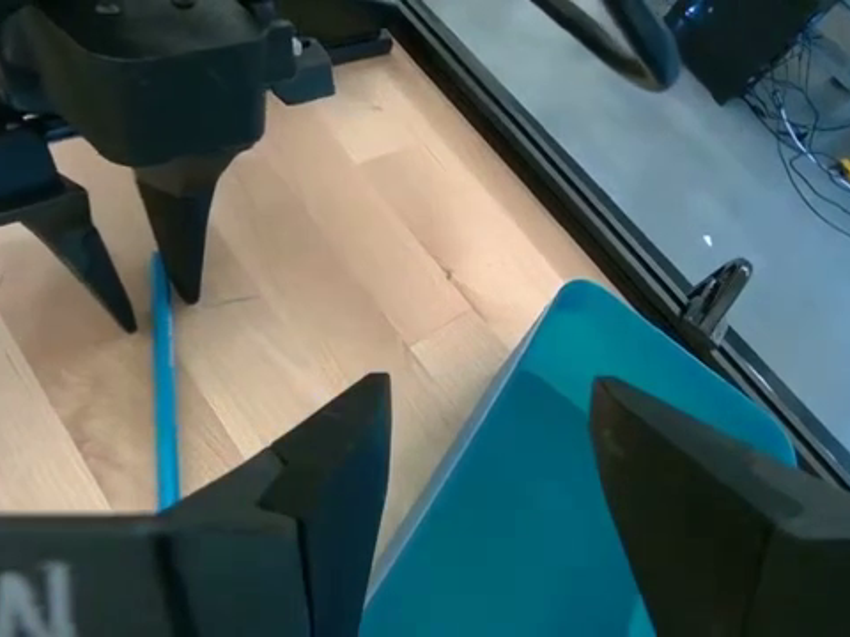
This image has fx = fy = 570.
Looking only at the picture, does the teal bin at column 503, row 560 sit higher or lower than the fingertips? lower
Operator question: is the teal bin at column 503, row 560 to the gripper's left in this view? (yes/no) no
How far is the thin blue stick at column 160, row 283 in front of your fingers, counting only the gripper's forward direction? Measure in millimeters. 140 millimeters
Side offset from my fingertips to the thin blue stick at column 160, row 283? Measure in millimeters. left by 128 millimeters
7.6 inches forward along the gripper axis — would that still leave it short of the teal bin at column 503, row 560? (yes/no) no
